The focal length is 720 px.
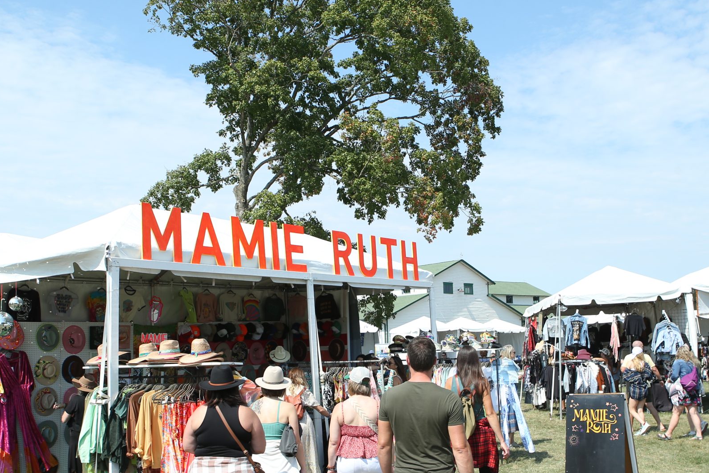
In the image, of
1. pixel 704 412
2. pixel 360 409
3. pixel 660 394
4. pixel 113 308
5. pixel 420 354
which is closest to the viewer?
pixel 420 354

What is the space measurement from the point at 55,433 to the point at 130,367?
2.11 m

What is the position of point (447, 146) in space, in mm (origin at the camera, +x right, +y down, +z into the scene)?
(2450, -2366, 18866)

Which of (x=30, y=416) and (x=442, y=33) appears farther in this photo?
(x=442, y=33)

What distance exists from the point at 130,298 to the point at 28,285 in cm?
135

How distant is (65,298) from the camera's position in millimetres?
8957

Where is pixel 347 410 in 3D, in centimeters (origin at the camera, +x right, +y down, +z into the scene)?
(-5, 128, 525)

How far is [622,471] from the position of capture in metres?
6.19

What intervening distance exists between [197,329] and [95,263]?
398 cm

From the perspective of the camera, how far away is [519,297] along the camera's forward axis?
2052 inches

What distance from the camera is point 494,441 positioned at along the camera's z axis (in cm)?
596

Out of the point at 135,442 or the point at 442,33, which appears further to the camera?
the point at 442,33

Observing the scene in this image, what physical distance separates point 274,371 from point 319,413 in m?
1.88

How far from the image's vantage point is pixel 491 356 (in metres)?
9.80

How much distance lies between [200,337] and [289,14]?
11649 millimetres

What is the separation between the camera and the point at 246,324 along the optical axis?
10.8 meters

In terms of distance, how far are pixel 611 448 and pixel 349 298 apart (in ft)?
18.5

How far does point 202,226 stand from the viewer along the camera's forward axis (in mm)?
7248

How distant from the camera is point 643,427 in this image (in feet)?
35.7

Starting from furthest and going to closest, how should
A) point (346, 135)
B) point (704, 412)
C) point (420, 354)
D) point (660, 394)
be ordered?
1. point (346, 135)
2. point (704, 412)
3. point (660, 394)
4. point (420, 354)

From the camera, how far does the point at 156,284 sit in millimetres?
9936

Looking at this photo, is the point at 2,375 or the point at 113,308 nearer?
the point at 113,308

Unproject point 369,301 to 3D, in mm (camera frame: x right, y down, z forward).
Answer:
(475, 2005, 22084)
